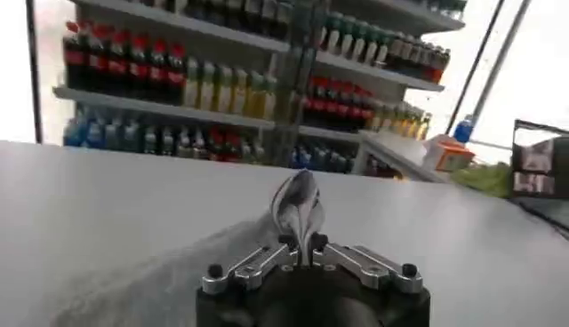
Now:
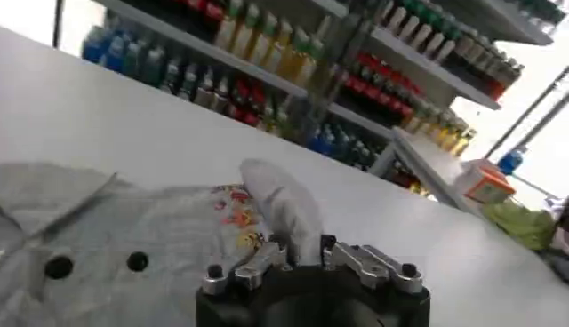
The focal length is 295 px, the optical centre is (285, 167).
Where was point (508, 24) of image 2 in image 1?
[425, 20]
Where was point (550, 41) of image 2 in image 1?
[463, 24]
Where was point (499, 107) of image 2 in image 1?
[442, 88]
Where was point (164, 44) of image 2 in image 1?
[136, 118]
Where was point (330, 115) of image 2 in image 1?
[301, 137]
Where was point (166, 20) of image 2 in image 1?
[135, 97]
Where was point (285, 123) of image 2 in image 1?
[264, 156]
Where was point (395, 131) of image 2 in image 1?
[362, 134]
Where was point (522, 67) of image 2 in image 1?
[449, 50]
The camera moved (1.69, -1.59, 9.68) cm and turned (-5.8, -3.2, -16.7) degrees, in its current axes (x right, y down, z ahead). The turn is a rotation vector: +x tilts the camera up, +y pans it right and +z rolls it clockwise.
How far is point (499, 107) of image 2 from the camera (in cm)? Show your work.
In image 1: (442, 88)
Lens distortion: small
Without the rotation = (442, 88) rotated by (5.8, 3.2, 16.7) degrees = (490, 107)
Shift in x = 490 - 499 = -9 px, too small to triangulate
Depth by eye ≈ 149.8 cm
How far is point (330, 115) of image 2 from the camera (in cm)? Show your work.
In image 1: (301, 137)
Lens distortion: small
Without the rotation = (301, 137) rotated by (5.8, 3.2, 16.7) degrees = (330, 115)
Shift in x = 330 - 330 = 0 px, too small to triangulate
Depth by eye ≈ 160.6 cm
